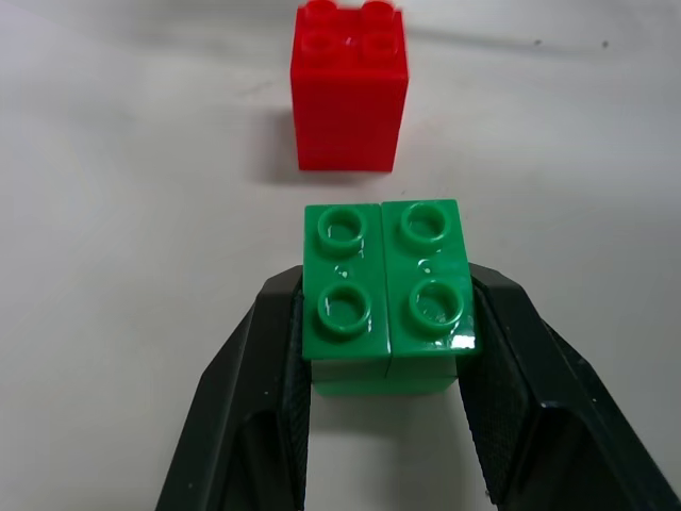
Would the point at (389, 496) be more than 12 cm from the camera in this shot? No
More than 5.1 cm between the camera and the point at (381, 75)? Yes
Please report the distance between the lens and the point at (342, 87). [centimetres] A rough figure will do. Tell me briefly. 11 cm or so.
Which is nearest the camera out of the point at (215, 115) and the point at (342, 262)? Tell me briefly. The point at (342, 262).
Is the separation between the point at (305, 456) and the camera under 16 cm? Yes
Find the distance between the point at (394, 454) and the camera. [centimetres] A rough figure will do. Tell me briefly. Its depth is about 8 cm.
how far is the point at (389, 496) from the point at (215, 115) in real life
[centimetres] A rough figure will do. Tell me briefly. I get 12 cm.
